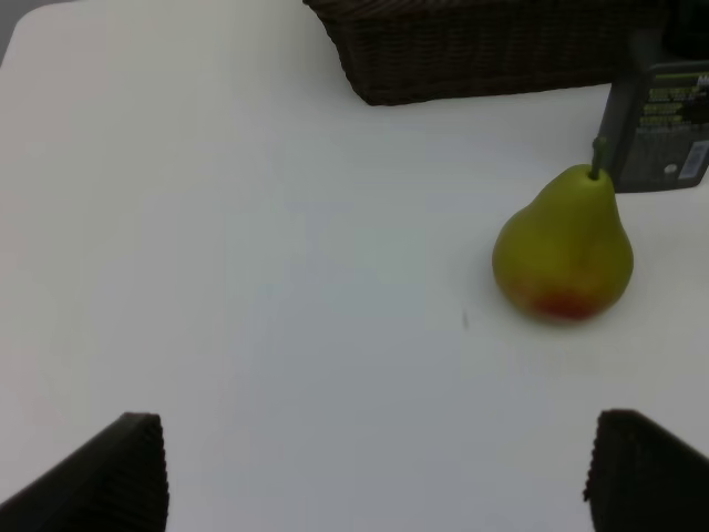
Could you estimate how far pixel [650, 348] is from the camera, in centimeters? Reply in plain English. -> Pixel [650, 348] lies at roughly 35.7 centimeters from the camera.
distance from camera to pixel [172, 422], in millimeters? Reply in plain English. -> Pixel [172, 422] sits 340 millimeters from the camera.
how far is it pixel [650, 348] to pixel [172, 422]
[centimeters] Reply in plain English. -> In the real scene, pixel [650, 348] and pixel [172, 422] are separated by 25.0 centimeters, point to point.
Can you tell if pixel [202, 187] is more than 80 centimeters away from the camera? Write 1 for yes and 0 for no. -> 0
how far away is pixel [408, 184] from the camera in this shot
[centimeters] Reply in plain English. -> Looking through the camera, pixel [408, 184] is about 43.6 centimeters away.
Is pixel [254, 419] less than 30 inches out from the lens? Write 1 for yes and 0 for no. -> 1
